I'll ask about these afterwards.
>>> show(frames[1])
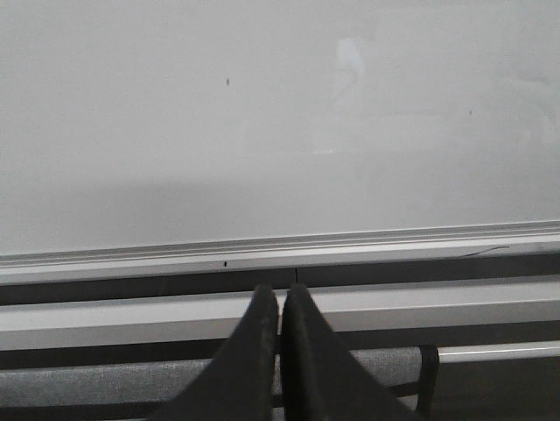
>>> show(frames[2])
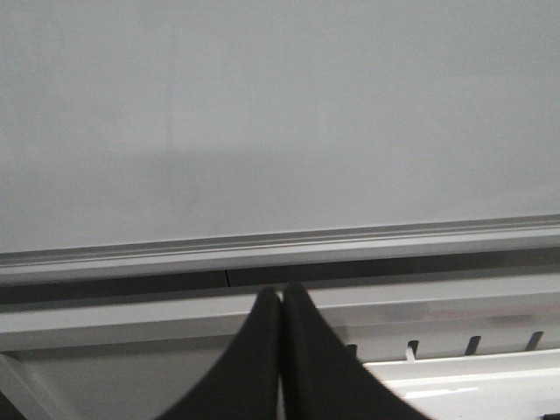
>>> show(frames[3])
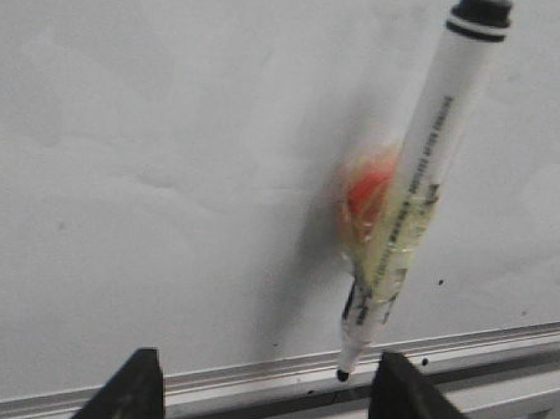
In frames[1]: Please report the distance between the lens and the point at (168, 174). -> 8.7 inches
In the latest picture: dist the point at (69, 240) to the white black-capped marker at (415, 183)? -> 3.9 inches
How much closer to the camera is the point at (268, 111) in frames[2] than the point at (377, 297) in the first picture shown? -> 2.9 inches
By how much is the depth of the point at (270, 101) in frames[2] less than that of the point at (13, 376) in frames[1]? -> 2.9 inches
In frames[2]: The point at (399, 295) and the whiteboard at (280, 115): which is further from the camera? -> The point at (399, 295)
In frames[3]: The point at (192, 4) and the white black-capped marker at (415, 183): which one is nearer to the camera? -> The point at (192, 4)
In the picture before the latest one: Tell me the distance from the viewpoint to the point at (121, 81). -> 6.9 inches
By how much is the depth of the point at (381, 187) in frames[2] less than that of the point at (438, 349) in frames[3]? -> 2.2 inches
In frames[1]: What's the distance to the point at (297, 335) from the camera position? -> 3.4 inches
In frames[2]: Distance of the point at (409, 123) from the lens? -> 8.2 inches
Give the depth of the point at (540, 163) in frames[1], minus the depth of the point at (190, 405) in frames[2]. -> 5.8 inches
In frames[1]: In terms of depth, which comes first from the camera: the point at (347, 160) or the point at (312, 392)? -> The point at (312, 392)
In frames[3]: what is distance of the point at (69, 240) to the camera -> 6.9 inches
